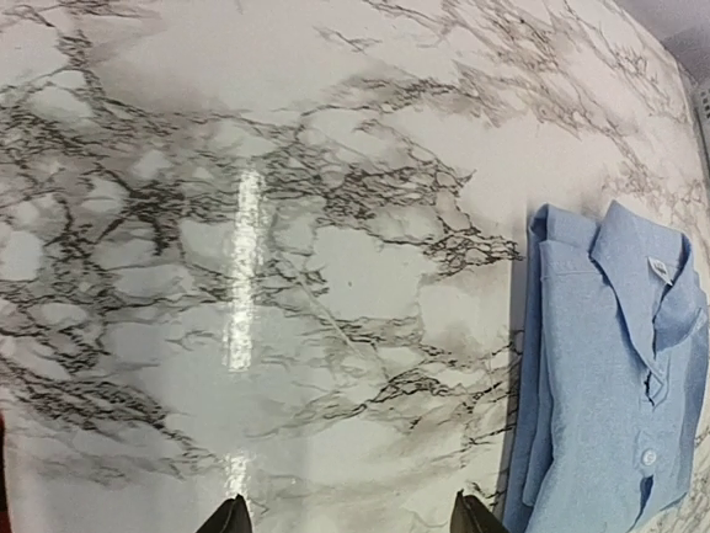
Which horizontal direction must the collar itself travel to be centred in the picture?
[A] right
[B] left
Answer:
B
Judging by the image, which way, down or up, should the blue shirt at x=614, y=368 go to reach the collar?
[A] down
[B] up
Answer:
B
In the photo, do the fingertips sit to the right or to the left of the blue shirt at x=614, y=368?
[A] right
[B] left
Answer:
B
